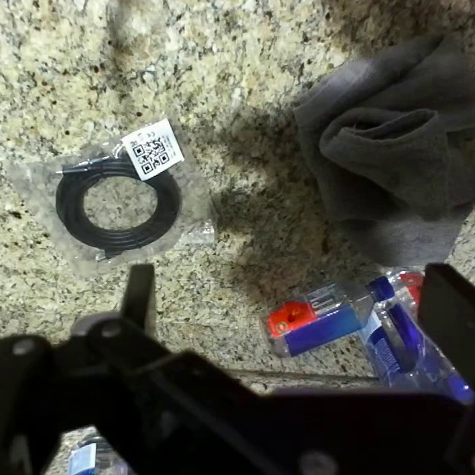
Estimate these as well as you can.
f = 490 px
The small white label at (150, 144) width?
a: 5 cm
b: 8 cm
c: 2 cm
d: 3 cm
a
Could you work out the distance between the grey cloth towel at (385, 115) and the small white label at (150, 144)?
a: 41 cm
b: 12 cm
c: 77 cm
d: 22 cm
d
